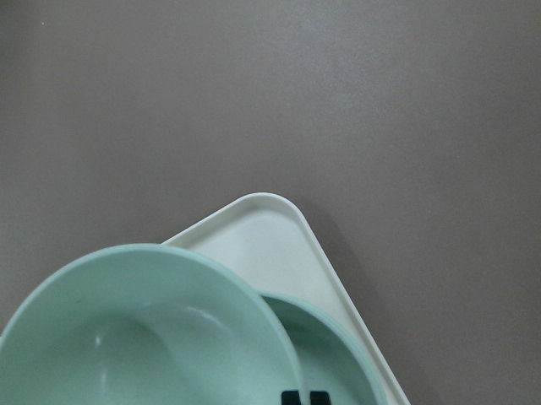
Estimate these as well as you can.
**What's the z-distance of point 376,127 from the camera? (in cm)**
28.1

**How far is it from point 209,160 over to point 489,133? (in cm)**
20.1

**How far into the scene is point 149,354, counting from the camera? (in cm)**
21.4

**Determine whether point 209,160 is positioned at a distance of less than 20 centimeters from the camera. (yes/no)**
No.

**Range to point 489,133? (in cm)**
26.5

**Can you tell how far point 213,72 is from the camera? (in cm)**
31.7

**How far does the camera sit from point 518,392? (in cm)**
23.3

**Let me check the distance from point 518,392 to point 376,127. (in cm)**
19.0

